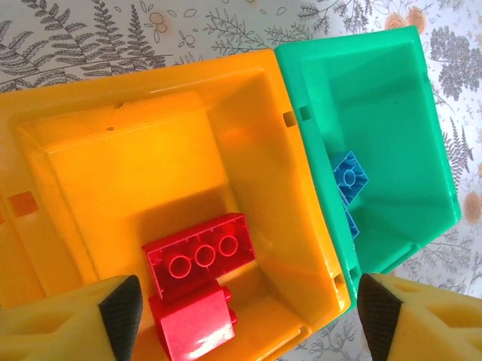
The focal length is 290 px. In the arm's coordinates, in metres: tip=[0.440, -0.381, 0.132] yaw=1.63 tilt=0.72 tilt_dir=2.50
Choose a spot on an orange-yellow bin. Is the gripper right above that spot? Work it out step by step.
Orange-yellow bin: pixel (117, 162)
Spot straight below the gripper: (175, 251)
Offset right in the picture ≈ -0.030 m
Offset up in the picture ≈ 0.054 m
Picture right, in the arm's axes = (cos(yaw), sin(yaw)) = (cos(1.63), sin(1.63)) = (-0.059, 0.998)
Picture up, in the arm's axes = (-sin(yaw), cos(yaw)) = (-0.998, -0.059)
Move = offset right × picture right + offset up × picture up = -0.030 × (-0.059, 0.998) + 0.054 × (-0.998, -0.059) = (-0.052, -0.033) m
Target = tip + move = (0.440, -0.381) + (-0.052, -0.033) = (0.388, -0.414) m
Length of the move = √((-0.052)² + (-0.033)²) = 0.062 m
Lined up (within 0.02 m)? 0.062 ≥ 0.02, so no
